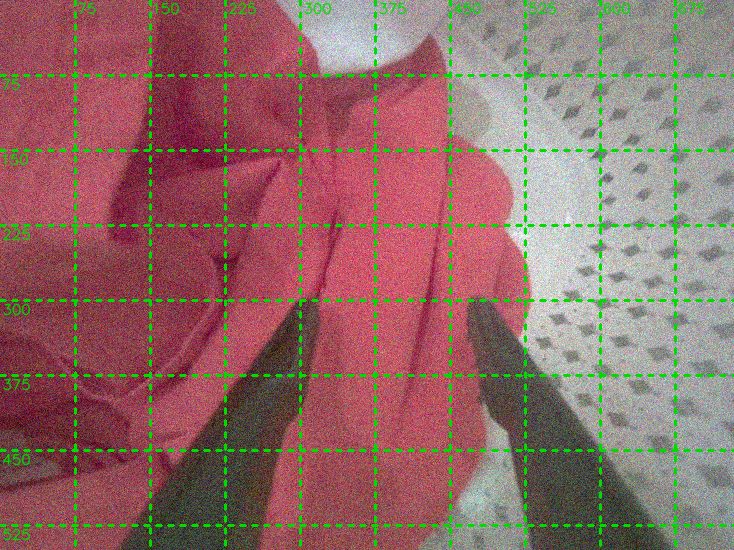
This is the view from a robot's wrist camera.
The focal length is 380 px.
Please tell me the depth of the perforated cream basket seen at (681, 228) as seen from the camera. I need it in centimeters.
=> 12.0
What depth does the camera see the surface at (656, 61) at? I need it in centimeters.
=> 10.4
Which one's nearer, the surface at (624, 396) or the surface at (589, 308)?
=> surface at (624, 396)
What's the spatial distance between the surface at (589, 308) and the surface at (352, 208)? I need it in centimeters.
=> 10.7
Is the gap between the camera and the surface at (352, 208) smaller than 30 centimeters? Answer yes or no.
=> Yes
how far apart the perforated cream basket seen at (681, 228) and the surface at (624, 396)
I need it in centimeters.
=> 6.3
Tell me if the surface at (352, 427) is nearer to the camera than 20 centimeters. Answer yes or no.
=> Yes
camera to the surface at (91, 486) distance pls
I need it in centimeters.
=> 12.6
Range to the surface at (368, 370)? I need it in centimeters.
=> 12.6
